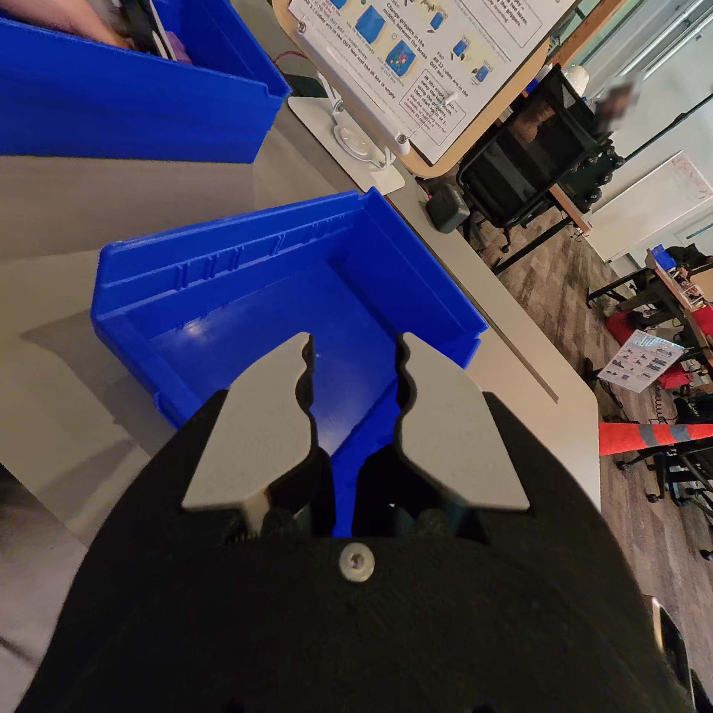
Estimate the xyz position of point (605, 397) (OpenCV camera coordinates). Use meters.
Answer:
(2.265, 0.377, 2.721)

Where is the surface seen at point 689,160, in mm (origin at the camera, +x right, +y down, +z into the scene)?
(4962, -2929, 4464)

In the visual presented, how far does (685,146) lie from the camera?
174.08 inches

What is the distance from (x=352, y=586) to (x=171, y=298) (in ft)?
0.779

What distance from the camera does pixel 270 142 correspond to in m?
0.442

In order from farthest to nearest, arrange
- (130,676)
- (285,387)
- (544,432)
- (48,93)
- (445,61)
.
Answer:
(544,432)
(445,61)
(48,93)
(285,387)
(130,676)

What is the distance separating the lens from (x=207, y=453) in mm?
73

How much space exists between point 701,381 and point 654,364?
331.7cm

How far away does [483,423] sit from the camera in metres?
0.082

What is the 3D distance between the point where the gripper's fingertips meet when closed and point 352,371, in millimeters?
201

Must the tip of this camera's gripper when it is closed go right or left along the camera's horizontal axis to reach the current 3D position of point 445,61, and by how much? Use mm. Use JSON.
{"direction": "right", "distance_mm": 122}

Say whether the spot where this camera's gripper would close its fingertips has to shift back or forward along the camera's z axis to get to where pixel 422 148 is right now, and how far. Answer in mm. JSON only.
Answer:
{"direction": "forward", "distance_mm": 296}

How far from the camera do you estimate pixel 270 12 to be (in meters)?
0.627

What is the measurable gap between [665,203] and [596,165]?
185.29 inches

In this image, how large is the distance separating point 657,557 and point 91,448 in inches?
123.21

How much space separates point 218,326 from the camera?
0.279 meters

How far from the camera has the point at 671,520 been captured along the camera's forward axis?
7.809 feet

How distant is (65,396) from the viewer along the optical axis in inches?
7.95

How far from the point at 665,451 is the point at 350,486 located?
3444mm

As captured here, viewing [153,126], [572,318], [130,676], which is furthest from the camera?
[572,318]

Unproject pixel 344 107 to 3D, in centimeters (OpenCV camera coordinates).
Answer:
(-2.6, -51.9, 62.3)

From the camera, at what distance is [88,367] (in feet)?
0.706

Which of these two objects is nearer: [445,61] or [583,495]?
[583,495]

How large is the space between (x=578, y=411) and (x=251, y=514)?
74.9 centimetres

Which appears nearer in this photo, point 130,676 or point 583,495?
point 130,676

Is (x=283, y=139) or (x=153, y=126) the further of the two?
(x=283, y=139)

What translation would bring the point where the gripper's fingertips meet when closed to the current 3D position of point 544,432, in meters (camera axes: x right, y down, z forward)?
(0.326, 0.140, 0.373)
